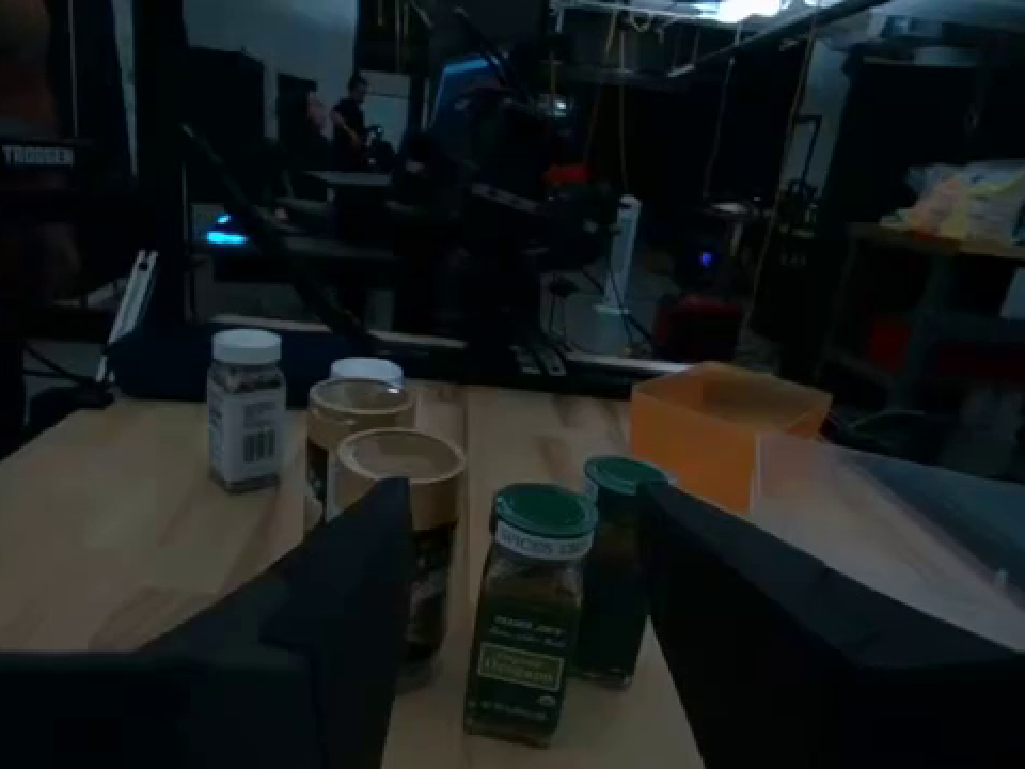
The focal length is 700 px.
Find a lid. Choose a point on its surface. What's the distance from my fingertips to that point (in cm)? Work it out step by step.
Where the fingertips would meet: pixel (536, 507), depth ≈ 10.9 cm
Lid: pixel (246, 344), depth ≈ 45.7 cm
Forward = object depth - fingertip depth = 45.7 - 10.9 = 34.8 cm
Right of the fingertips ≈ -15.7 cm
Down from the fingertips ≈ -4.8 cm
Distance = sqrt(forward^2 + right^2 + down^2) = sqrt(34.8^2 + (-15.7)^2 + (-4.8)^2) = 38.5 cm
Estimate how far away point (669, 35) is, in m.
4.621
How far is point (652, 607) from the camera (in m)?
0.098
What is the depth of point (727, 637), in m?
0.077
